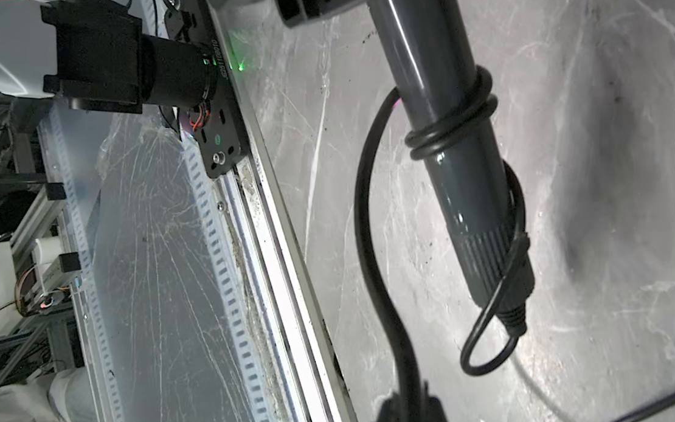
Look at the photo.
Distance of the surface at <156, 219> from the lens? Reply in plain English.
The depth is 57.1 cm.
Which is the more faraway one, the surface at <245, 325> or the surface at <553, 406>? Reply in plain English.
Looks like the surface at <245, 325>.
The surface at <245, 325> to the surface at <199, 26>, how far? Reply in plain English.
Best guess: 29.9 cm.
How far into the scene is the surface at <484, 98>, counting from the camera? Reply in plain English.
Somewhere near 15.6 cm.
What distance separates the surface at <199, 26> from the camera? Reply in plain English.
About 45.3 cm.
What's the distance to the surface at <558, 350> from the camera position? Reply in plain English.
It's about 23.8 cm away.
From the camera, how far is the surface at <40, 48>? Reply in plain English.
Close to 34.0 cm.
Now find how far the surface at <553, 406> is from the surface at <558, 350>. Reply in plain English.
Close to 3.4 cm.
